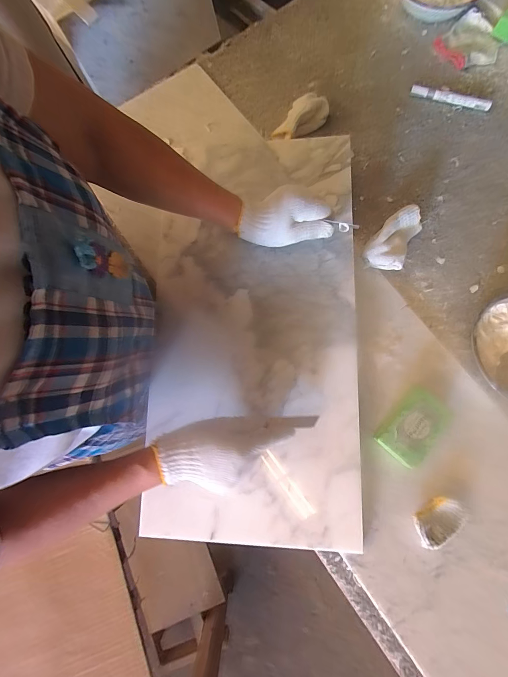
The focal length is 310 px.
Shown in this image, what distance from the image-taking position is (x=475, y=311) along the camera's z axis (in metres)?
0.480

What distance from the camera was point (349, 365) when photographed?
0.427 metres

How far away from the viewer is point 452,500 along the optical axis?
1.318 ft

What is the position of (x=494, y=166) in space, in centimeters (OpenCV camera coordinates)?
(42.0, -29.9, 53.5)

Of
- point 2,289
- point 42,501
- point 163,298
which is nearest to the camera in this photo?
point 2,289

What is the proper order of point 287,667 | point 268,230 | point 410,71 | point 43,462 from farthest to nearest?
point 287,667, point 410,71, point 268,230, point 43,462

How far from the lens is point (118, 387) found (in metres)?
0.272

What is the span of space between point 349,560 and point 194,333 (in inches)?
14.67

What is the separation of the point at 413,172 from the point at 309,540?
606mm

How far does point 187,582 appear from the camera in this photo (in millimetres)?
867

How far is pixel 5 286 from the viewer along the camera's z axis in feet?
0.613

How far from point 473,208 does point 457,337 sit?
23.1 cm

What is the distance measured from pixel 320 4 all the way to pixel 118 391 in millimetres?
829

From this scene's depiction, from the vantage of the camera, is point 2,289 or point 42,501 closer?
point 2,289

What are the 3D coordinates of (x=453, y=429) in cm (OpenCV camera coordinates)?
(27.8, 12.6, 42.7)

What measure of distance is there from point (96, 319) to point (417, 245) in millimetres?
498

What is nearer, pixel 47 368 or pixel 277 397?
pixel 47 368

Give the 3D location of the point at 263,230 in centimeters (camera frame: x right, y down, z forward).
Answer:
(1.4, -15.0, 42.4)

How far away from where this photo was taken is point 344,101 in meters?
0.573

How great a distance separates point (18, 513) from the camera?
31.1 centimetres

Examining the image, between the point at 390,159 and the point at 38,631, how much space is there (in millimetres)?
1001

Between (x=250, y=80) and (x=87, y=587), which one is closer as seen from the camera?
(x=87, y=587)

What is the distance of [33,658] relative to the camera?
19.66 inches
